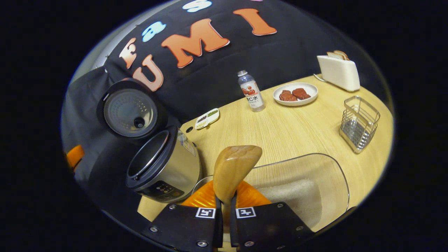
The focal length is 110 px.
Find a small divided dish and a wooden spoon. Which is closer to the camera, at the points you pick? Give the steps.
Small divided dish: pixel (207, 118), depth ≈ 61.9 cm
Wooden spoon: pixel (233, 169), depth ≈ 8.1 cm
Comparison: 8.1 < 61.9
Closer: wooden spoon
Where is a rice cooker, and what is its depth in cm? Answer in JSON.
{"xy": [164, 166], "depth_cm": 17.4}
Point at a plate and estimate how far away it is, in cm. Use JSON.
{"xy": [295, 94], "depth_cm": 38.0}
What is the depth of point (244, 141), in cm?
35.1
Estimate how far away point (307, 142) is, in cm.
22.3
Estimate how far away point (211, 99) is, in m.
0.707
